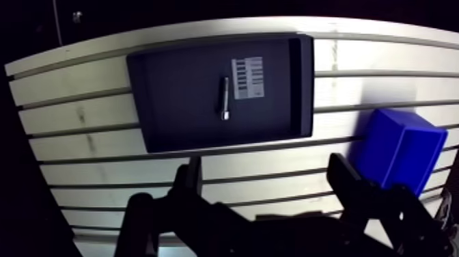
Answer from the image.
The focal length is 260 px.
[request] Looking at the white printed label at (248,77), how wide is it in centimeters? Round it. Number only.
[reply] 4
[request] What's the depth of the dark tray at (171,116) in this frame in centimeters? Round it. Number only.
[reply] 33
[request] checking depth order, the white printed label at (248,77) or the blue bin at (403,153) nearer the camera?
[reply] white printed label
